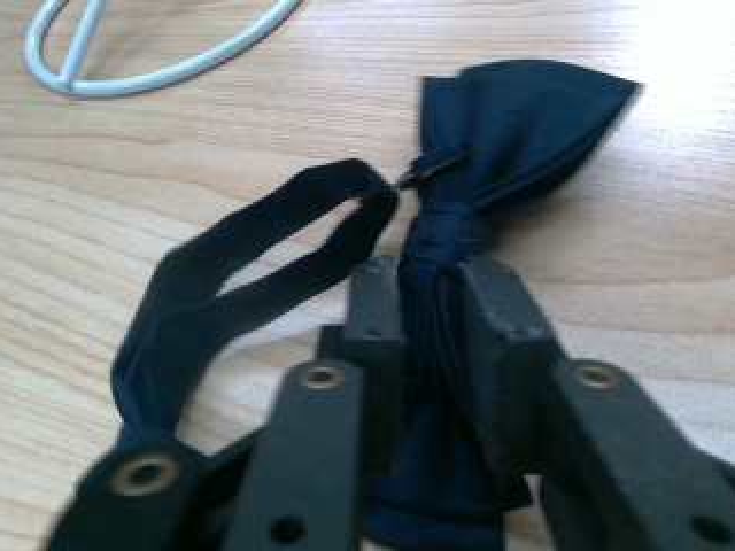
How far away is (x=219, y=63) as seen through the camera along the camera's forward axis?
192 millimetres

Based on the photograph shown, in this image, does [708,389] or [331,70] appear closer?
[708,389]

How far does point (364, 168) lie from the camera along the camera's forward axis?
0.407ft

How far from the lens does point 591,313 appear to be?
0.357ft

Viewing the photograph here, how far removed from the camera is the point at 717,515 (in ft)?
0.149

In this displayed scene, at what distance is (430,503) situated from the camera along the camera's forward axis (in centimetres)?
8.0

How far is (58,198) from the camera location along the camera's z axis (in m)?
0.172

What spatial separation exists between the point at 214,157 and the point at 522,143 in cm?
10.1

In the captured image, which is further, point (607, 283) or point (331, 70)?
point (331, 70)

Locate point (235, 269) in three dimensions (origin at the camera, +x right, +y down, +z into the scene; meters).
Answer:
(-0.033, -0.001, 0.125)

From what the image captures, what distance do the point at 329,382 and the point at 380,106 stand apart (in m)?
0.114

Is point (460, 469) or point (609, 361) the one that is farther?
point (609, 361)

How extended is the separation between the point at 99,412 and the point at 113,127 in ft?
0.363

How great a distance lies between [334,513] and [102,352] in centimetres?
10.8

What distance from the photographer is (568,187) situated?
12.4cm

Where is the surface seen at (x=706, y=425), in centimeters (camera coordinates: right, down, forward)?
(6.5, 2.9, 9.2)

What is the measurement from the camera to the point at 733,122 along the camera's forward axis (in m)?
0.126
